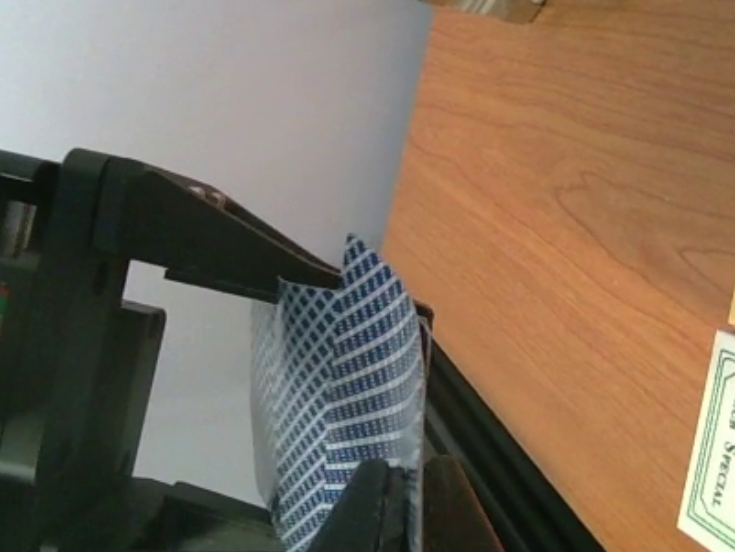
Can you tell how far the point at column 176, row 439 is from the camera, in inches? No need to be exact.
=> 24 inches
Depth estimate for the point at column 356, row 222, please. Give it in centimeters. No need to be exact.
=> 56 centimeters
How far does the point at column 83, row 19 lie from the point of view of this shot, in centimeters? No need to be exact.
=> 46 centimeters
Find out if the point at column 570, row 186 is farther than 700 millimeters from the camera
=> no
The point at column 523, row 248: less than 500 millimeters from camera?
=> yes
